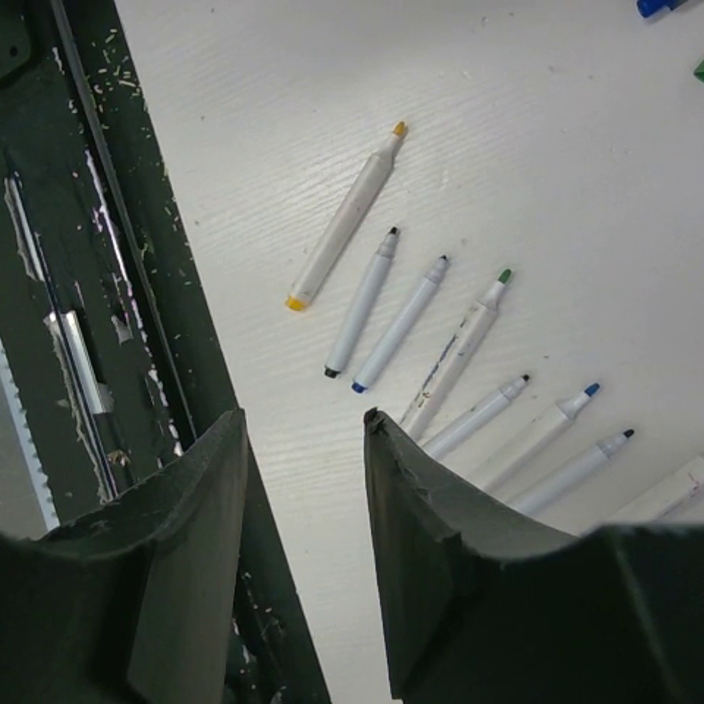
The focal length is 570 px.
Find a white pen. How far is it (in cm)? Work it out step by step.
Position in the image: (379, 165)
Edges: (292, 309), (404, 125)
Size in pixels = sqrt((404 - 292)^2 + (309 - 125)^2) = 215 px
Actual size ≈ 11.1 cm
Distance from the camera = focal length * actual size / size in pixels = 570 * 11.1 / 215 = 29.4 cm
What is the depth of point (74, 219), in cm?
36.6
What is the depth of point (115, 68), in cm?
36.0
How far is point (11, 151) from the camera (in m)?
0.375
